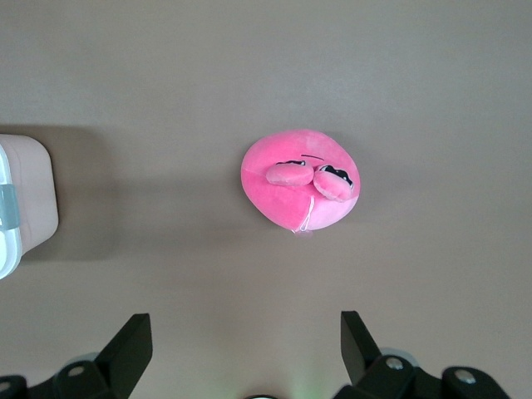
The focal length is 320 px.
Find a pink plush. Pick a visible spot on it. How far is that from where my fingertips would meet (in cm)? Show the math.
Where the fingertips would meet: pixel (246, 317), depth: about 16.4 cm
Pink plush: pixel (300, 178), depth: about 40.4 cm
Ahead = object depth - fingertip depth = 40.4 - 16.4 = 24.0 cm
Right of the fingertips: about 5.2 cm
Down from the fingertips: about -8.8 cm
Total distance = sqrt(ahead^2 + right^2 + down^2) = sqrt(24.0^2 + 5.2^2 + (-8.8)^2) = 26.1 cm
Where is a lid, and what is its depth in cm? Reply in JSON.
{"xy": [10, 215], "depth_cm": 45.8}
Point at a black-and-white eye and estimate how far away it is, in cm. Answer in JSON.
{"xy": [327, 168], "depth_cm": 42.8}
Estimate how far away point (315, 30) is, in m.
0.526
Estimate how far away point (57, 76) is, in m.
0.551
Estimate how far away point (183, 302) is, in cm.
64.4
